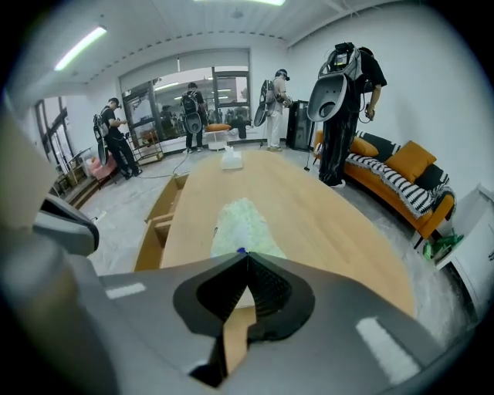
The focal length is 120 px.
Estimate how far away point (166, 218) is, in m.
0.340
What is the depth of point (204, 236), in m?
0.224
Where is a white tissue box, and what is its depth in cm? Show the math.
Pixel: (231, 160)
Opposite edges: (221, 157), (241, 157)
Apparent size = 241 − 221 = 20 px
True size ≈ 8.4 cm
Distance = focal length × true size / apparent size = 120 × 8.4 / 20 = 50.4 cm
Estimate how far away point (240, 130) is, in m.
2.773
